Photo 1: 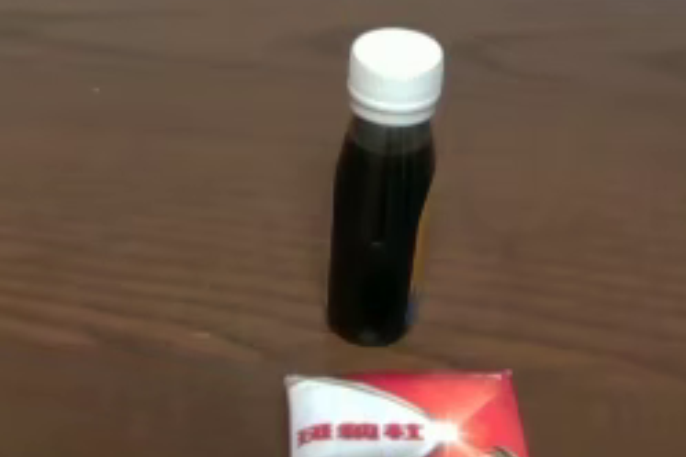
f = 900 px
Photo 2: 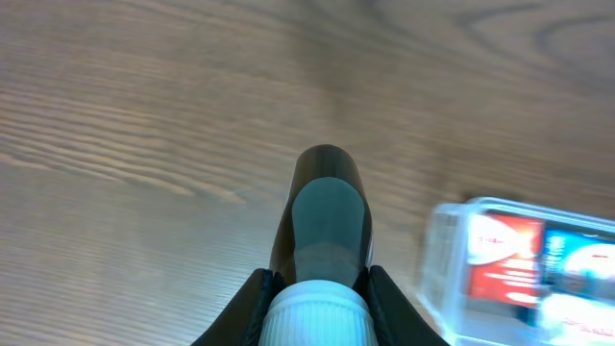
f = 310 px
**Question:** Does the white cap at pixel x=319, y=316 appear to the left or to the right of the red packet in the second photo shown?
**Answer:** left

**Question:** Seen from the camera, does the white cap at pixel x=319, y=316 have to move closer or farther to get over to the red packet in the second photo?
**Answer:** farther

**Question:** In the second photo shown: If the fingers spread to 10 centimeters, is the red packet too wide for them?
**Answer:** No

